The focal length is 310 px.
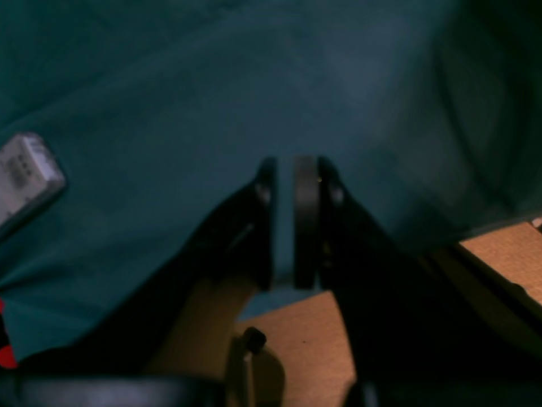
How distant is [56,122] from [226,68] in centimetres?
14.5

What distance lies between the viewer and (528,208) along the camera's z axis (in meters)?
0.149

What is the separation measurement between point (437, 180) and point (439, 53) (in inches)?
2.64

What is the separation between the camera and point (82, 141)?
9.50 inches

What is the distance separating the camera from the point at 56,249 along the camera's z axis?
26.1 cm

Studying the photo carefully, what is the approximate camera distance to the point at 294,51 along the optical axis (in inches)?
7.18

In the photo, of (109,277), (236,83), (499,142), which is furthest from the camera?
(109,277)

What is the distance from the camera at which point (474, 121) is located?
15.4 cm

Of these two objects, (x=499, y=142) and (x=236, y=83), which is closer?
(x=499, y=142)

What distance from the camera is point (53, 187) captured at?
240mm

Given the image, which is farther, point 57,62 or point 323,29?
point 57,62

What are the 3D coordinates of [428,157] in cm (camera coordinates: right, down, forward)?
(8.7, -2.6, 16.3)

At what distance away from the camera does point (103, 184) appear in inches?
9.45

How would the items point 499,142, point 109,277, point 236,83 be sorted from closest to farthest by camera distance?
point 499,142, point 236,83, point 109,277

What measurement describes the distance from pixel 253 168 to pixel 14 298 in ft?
0.819

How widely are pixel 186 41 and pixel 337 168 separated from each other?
0.128 metres

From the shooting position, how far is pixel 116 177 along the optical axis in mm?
236

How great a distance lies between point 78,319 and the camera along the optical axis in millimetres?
265

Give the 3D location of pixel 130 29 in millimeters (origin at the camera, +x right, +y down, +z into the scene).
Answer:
(-95, -119, 218)

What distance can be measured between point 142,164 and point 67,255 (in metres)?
0.104

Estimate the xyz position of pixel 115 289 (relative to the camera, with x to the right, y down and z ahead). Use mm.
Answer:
(-120, 67, 248)

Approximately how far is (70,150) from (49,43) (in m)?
0.080

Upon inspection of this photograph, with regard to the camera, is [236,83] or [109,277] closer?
[236,83]
